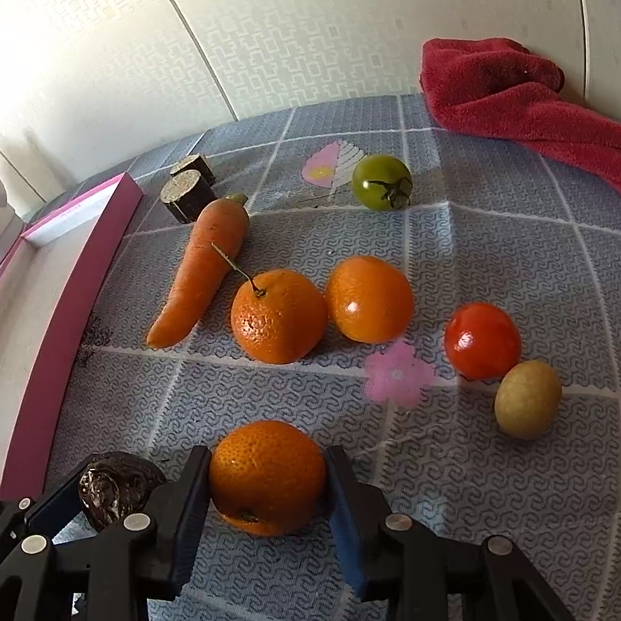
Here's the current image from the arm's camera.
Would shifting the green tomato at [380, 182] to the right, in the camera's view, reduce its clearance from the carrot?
no
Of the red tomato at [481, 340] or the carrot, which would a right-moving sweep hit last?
the red tomato
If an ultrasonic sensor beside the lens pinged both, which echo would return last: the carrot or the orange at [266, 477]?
the carrot
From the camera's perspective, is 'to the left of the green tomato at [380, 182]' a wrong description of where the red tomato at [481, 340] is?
yes
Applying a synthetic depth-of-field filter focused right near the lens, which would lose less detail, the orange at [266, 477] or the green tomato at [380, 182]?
the orange
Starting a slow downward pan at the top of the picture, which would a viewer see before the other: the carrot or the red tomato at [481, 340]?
the carrot
